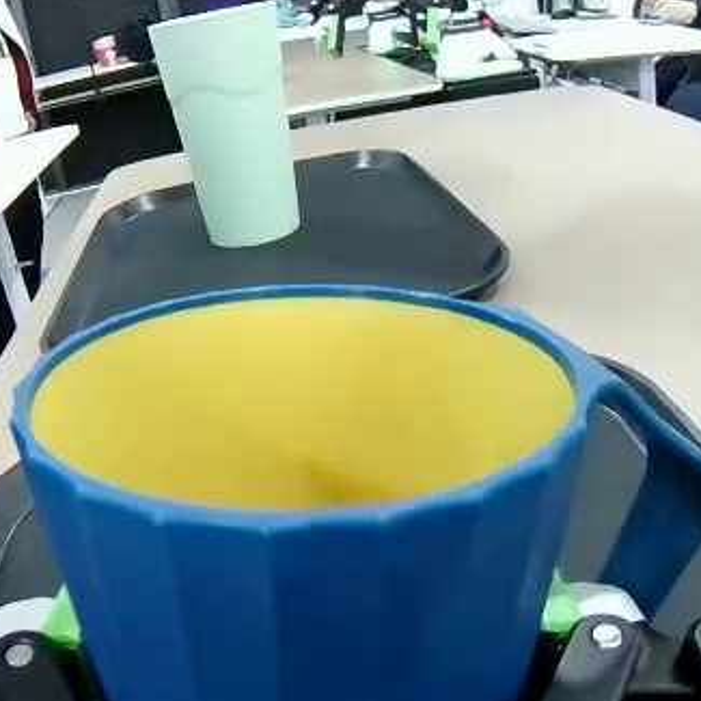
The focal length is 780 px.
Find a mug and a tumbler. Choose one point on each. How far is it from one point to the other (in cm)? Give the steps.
Mug: at (311, 540), depth ~ 6.9 cm
Tumbler: at (227, 124), depth ~ 49.2 cm
Offset across the image ~ 15.3 cm
Depth offset = 49.2 - 6.9 = 42.3 cm
Total distance = sqrt(offset across the image**2 + depth offset**2) = sqrt(15.3**2 + 42.3**2) = 45.0 cm
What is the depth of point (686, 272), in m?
0.39
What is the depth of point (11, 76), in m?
1.92
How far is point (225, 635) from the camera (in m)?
0.07
